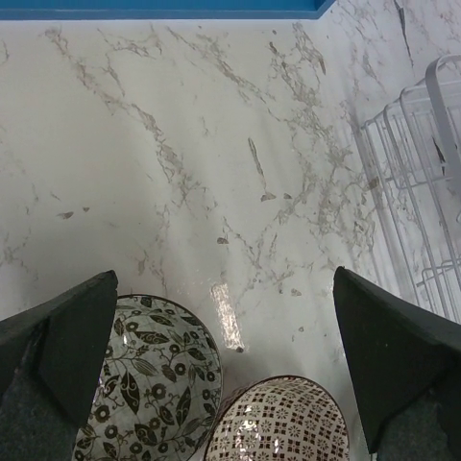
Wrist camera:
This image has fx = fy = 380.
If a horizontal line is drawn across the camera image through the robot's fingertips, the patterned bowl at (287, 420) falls below it.
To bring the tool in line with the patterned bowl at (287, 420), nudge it right.
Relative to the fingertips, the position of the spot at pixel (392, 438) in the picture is lower.
